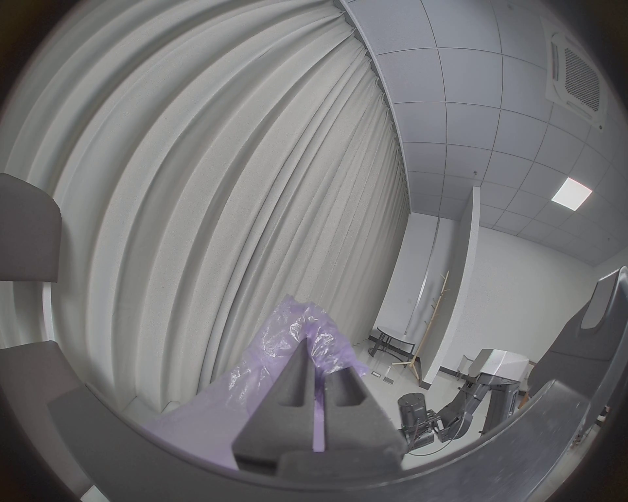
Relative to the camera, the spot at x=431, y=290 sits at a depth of 278 centimeters.
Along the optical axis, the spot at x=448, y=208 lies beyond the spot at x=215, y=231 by 203 centimeters.
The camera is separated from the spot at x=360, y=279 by 181 centimeters.
